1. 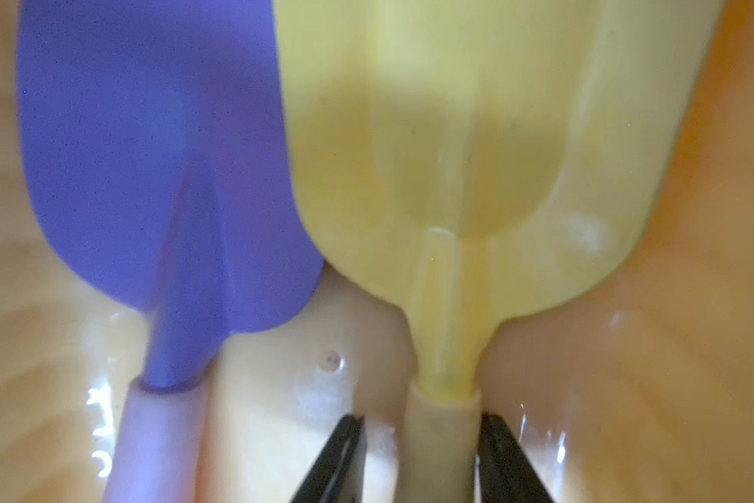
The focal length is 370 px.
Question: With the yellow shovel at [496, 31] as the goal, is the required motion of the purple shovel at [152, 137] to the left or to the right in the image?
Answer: right

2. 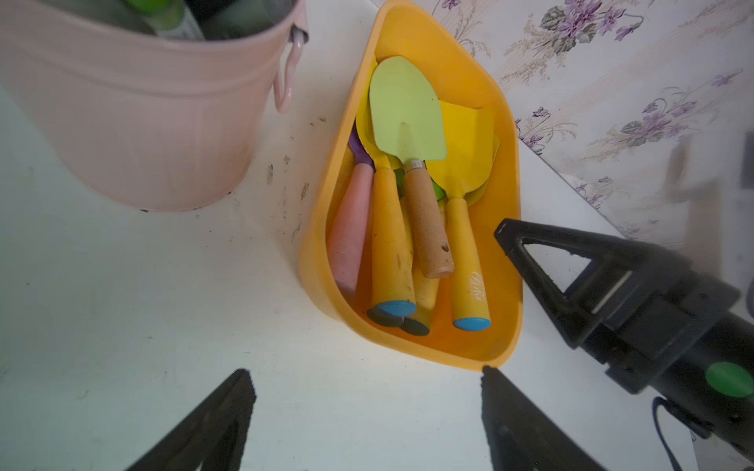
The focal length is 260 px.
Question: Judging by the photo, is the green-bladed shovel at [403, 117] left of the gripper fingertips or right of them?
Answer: right

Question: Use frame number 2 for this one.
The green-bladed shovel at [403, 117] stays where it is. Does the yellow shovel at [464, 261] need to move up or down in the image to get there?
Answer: up

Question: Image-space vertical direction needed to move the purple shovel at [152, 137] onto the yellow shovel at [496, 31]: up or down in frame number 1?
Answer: up

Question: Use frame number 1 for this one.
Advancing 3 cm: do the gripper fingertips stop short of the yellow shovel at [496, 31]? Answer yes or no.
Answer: No

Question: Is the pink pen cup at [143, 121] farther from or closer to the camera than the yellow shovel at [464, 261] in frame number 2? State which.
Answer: closer

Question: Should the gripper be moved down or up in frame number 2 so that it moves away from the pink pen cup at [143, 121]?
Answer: down

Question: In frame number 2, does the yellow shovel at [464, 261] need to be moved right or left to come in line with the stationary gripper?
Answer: left

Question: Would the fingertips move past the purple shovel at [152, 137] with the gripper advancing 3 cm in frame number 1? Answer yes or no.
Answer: Yes

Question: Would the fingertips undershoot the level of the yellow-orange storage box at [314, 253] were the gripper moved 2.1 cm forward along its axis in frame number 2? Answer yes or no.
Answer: Yes

